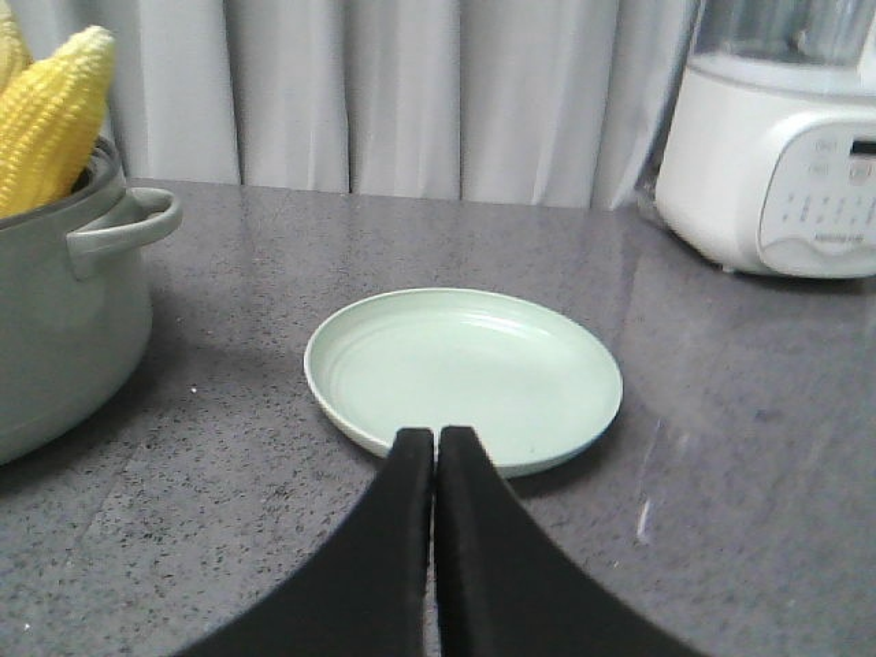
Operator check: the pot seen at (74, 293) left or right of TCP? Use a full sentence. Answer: Relative to the end effector, the pot seen at (74, 293) falls on the left.
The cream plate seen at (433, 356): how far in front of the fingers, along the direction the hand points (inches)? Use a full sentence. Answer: Along where the gripper points, the separation between its tips and the cream plate seen at (433, 356) is 12.3 inches.
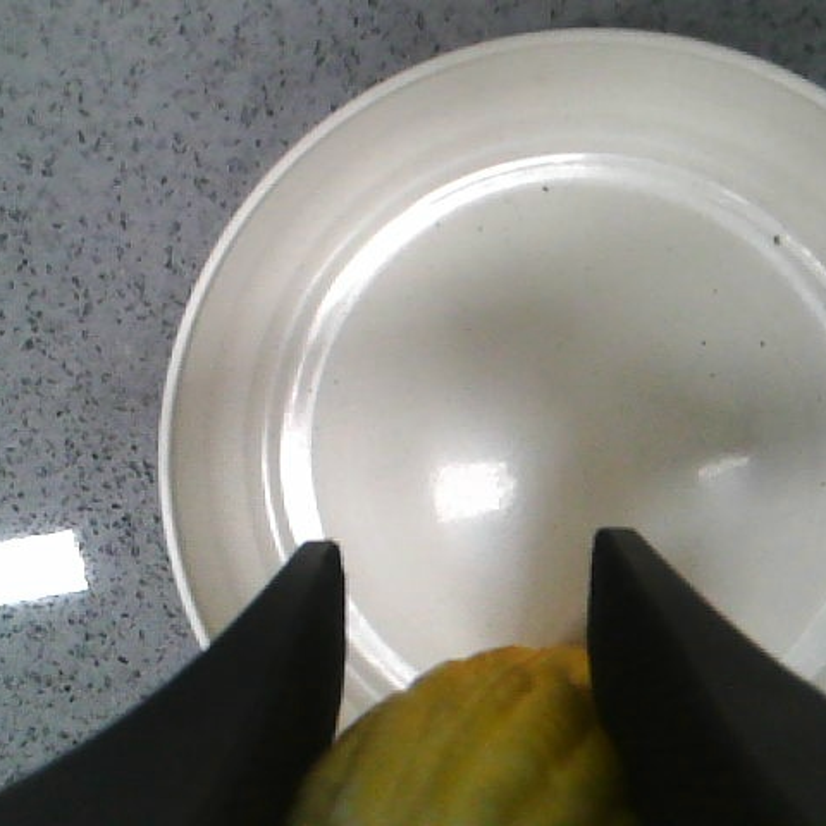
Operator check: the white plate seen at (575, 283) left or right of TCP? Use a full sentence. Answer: Relative to the end effector, the white plate seen at (575, 283) falls on the right.
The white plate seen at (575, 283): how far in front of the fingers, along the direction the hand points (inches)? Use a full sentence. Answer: Along where the gripper points, the separation between its tips and the white plate seen at (575, 283) is 3.7 inches.
